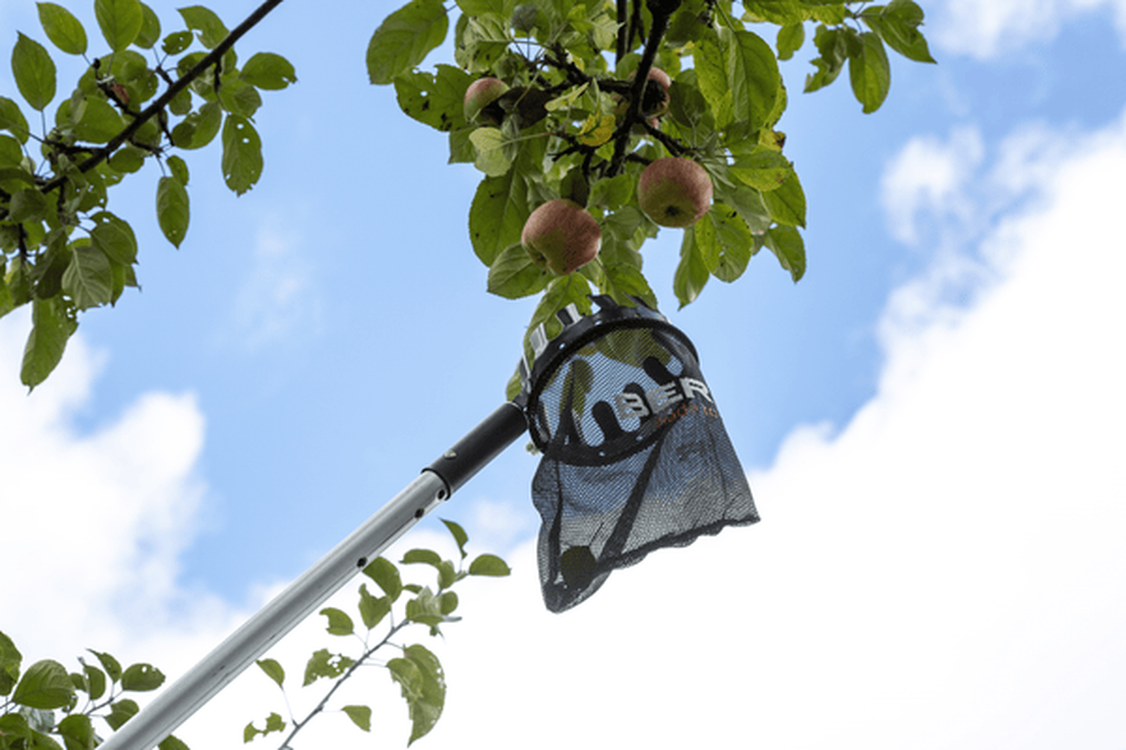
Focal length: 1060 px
Find the depth of the unripe apple at (562, 237). About 84.6 centimeters.
What distance separates the green leaf at (738, 77) from the black pole section at (479, 447)? About 40.3 centimeters.
How far back from the lens is the black pole section at (479, 447)? About 99.5 centimeters.
How far is the spot at (710, 132) from where the picture was taken? About 86.6 centimeters.
